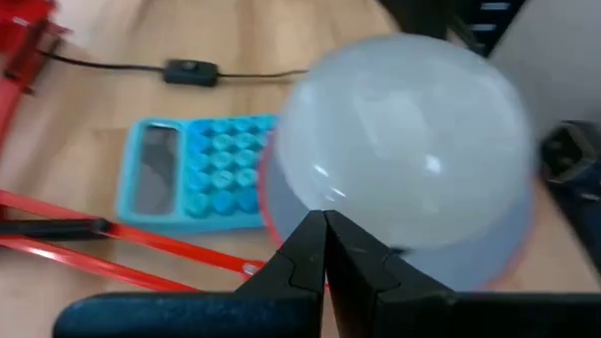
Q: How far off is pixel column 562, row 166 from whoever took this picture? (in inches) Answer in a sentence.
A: In this image, the depth of pixel column 562, row 166 is roughly 11.7 inches.
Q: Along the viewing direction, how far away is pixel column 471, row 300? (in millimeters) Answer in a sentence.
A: The depth of pixel column 471, row 300 is 35 millimeters.
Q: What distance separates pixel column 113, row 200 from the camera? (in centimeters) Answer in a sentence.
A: Pixel column 113, row 200 is at a depth of 27.7 centimeters.
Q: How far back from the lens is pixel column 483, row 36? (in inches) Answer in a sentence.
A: Looking through the camera, pixel column 483, row 36 is about 26.3 inches away.
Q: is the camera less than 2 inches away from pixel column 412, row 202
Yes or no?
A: no
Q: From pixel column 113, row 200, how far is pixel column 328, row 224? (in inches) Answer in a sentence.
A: The segment joining pixel column 113, row 200 and pixel column 328, row 224 has a length of 9.9 inches.
